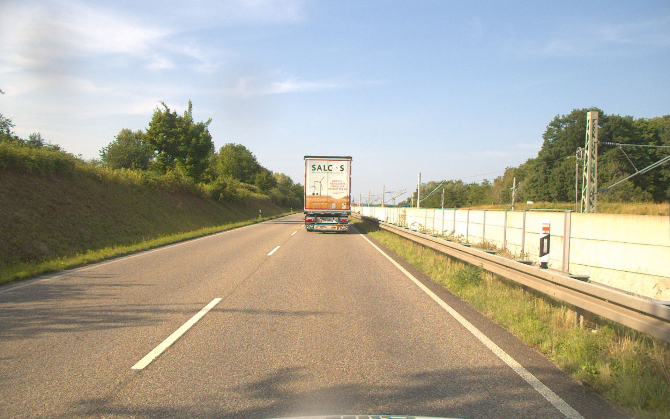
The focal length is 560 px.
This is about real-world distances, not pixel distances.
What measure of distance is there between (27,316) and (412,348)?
201 inches

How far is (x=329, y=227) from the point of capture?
29866 millimetres

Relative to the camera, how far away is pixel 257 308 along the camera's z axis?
8287mm

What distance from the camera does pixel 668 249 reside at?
19.3 m

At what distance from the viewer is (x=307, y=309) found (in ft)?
27.2

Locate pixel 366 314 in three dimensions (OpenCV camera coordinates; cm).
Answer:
(38, 147, 805)

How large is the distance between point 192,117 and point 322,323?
45.1 metres

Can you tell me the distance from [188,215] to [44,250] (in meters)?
20.7

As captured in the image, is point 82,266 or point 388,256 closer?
point 82,266

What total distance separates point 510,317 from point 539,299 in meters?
1.41

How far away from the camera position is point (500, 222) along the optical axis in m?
38.7

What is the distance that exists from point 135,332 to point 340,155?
23666 millimetres

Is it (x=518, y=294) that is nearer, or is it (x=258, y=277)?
(x=518, y=294)

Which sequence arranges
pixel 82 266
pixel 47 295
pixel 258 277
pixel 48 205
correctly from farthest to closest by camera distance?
pixel 48 205, pixel 82 266, pixel 258 277, pixel 47 295

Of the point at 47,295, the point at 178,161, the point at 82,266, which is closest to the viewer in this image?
the point at 47,295

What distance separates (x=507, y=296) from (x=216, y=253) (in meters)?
10.6

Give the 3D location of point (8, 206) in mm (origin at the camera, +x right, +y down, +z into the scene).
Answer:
(-10713, -2, 18185)

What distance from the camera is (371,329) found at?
6992mm

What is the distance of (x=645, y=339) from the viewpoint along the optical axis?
570 cm

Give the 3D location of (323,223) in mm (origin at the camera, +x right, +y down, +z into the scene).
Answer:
(-1073, 1083, 36255)

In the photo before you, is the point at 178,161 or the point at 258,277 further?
the point at 178,161

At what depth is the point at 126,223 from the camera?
2564 centimetres

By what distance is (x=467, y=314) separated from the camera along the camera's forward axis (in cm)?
791
